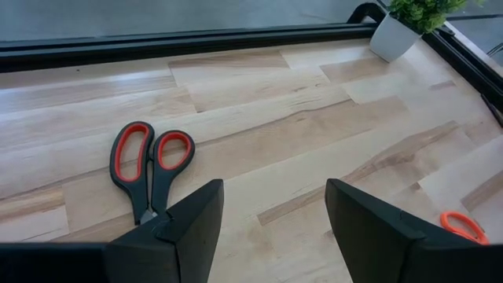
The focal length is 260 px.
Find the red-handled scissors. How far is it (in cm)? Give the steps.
Location: (464, 218)
Endpoints: (441, 216), (484, 235)
Span in pixels = √((484 - 441)² + (235 - 216)²) = 47 px
Actual span ≈ 5.4 cm
Depth = focal length × actual span / span in pixels = 260 × 5.4 / 47 = 29.9 cm
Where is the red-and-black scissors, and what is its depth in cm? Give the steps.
Location: (134, 185)
Endpoints: (111, 152), (171, 184)
Span in pixels = √((171 - 111)² + (184 - 152)²) = 68 px
Actual span ≈ 6.3 cm
Depth = focal length × actual span / span in pixels = 260 × 6.3 / 68 = 24.1 cm
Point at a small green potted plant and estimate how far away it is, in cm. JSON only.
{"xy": [416, 16], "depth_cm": 39.8}
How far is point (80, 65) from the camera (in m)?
0.283
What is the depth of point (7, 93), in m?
0.244
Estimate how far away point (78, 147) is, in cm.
23.5
